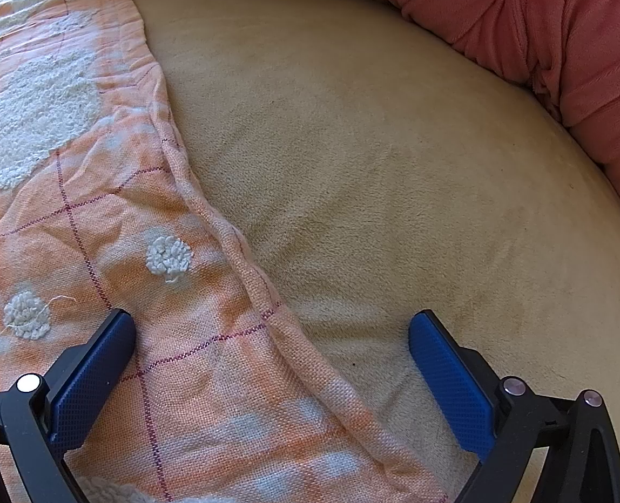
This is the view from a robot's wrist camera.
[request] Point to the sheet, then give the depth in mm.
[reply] <377, 149>, 142 mm
